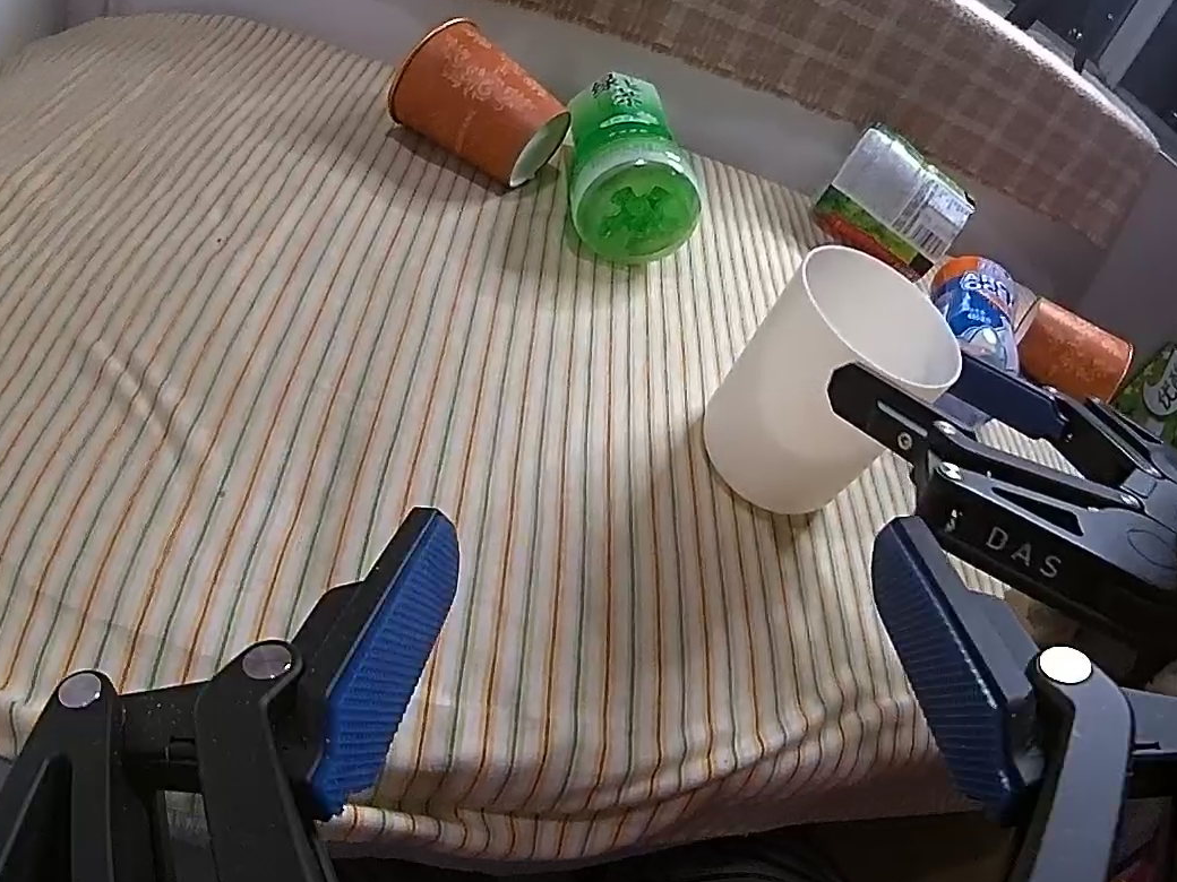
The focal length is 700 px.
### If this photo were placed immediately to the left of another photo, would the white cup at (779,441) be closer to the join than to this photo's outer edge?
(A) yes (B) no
A

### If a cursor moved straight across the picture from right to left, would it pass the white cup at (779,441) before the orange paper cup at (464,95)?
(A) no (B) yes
B

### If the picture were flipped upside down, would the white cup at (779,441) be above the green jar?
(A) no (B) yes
B

